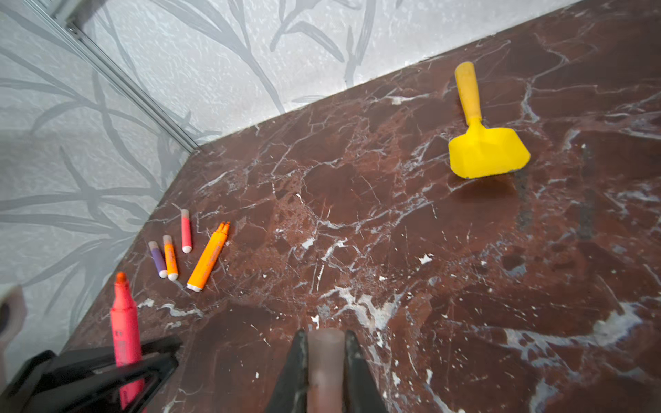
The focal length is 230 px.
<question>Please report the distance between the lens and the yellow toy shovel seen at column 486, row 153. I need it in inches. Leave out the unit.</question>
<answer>10.7</answer>
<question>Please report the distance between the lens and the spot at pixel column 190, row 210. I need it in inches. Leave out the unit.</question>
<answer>21.8</answer>
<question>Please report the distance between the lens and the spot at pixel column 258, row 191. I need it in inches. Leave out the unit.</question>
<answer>18.4</answer>
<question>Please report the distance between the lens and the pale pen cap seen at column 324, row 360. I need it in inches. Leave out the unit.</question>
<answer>3.7</answer>
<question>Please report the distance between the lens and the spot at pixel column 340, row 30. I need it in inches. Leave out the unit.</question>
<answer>19.0</answer>
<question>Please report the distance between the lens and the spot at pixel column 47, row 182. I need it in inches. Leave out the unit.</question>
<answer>20.8</answer>
